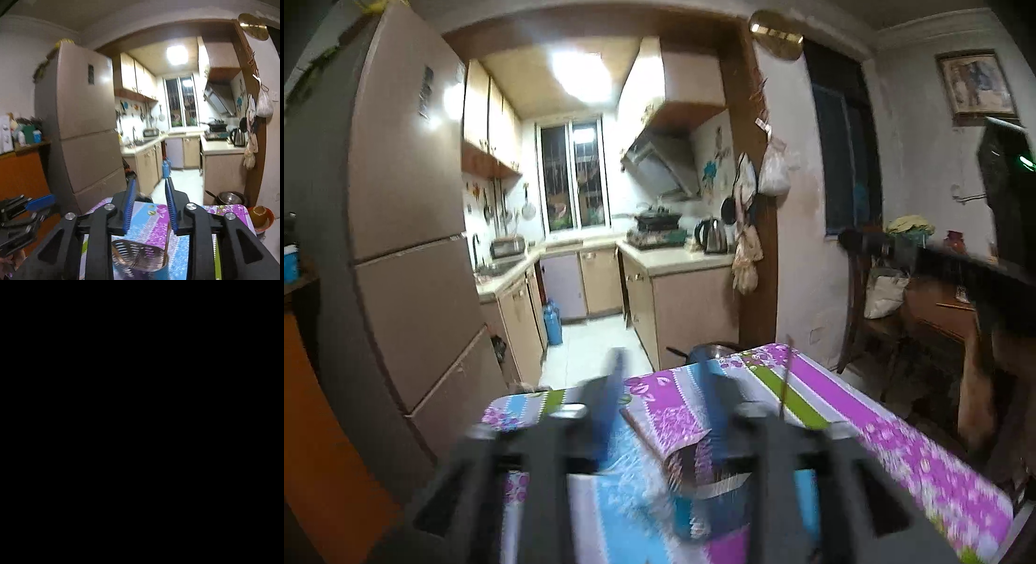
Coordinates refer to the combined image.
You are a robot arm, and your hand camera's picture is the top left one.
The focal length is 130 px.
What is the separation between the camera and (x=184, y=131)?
3138mm

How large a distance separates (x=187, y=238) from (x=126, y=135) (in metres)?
2.22

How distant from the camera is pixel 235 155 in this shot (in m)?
1.10

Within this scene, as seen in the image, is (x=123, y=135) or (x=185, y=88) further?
(x=185, y=88)

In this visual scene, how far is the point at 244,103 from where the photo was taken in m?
1.14

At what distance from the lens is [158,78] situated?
318.5 cm

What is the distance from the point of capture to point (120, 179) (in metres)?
1.15

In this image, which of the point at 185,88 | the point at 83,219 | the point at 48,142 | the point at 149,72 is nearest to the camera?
the point at 83,219

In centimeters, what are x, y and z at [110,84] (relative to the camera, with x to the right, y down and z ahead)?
(-26.5, -49.9, 109.5)

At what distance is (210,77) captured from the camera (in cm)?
139.2

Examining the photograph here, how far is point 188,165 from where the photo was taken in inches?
109.64

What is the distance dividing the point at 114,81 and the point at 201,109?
2.19m

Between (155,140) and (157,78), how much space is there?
173.6 cm

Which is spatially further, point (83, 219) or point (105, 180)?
point (105, 180)

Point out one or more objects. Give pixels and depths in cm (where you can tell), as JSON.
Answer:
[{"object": "orange cabinet", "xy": [18, 172]}, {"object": "orange bowl", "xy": [260, 215]}, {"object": "tall fridge", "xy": [85, 138], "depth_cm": 85.6}, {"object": "metal pot", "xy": [229, 198], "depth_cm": 108.9}]

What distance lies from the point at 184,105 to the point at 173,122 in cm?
53.5

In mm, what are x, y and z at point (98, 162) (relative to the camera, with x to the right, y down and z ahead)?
(-308, 168, 952)

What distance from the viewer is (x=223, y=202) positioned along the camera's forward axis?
101.7 centimetres
